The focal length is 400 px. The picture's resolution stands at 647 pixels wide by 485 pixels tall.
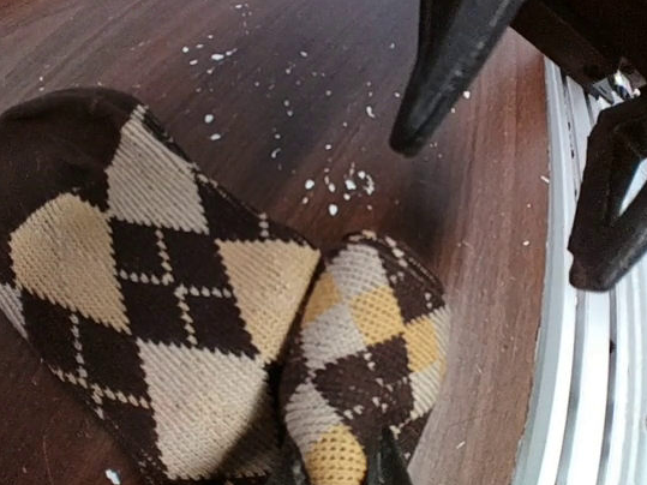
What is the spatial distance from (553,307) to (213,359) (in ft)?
0.50

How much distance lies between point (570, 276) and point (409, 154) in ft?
0.18

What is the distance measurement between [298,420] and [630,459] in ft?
0.59

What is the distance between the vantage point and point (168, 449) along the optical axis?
0.281 ft

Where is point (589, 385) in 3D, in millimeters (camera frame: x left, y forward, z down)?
(-124, 152, 67)

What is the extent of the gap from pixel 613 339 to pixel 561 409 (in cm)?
6.3

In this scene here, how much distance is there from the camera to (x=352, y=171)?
161 millimetres

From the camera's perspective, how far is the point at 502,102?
0.759 feet

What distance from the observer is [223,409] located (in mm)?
91

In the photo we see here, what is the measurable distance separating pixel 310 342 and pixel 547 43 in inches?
4.78

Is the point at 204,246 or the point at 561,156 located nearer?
the point at 204,246

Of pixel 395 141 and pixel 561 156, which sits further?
pixel 561 156

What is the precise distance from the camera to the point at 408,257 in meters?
0.11

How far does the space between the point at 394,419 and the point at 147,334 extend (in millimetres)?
66

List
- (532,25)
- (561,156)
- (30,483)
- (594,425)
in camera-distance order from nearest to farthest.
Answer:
(30,483), (532,25), (594,425), (561,156)

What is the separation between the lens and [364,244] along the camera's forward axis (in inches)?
4.05

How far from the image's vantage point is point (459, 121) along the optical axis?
20.2cm

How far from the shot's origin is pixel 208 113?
0.15 metres

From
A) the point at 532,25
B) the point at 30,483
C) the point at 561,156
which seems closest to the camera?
the point at 30,483

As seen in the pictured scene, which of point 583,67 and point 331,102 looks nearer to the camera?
point 583,67

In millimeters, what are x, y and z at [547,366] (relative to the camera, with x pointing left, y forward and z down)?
(-96, 150, 54)

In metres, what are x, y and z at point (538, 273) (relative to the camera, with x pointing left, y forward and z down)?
(-0.101, 0.172, 0.015)

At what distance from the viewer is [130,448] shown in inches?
3.35
